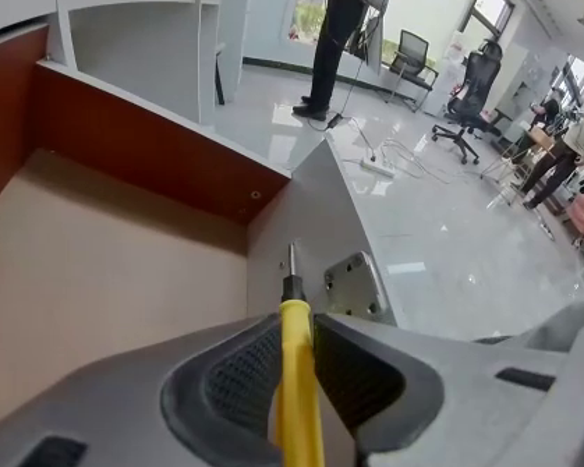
Operator: What's the depth to the surface at <126, 120>?
Robot: Close to 13.2 centimeters.
Operator: What's the depth to the surface at <349, 163>?
Robot: Close to 117.4 centimeters.
Operator: What's the depth to the surface at <191, 34>?
Robot: Close to 39.6 centimeters.
Operator: What's the depth to the surface at <343, 155>?
Robot: Close to 120.9 centimeters.
